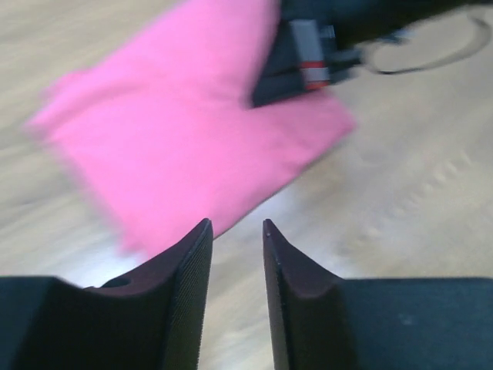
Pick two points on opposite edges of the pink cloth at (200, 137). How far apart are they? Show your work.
True span ≈ 22.0 cm
Endpoints: (136, 38), (247, 211)
Apparent span = √((247 − 136)² + (211 − 38)²) = 206 px
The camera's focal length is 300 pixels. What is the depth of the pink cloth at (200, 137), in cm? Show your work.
Distance = focal length × true span ÷ apparent span = 300 × 22.0 ÷ 206 = 32.0 cm
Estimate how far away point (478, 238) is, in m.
0.338
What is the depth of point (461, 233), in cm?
33.6
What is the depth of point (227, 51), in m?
0.321
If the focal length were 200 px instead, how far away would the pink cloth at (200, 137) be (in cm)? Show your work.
Distance = focal length × true span ÷ apparent span = 200 × 22.0 ÷ 206 = 21.4 cm
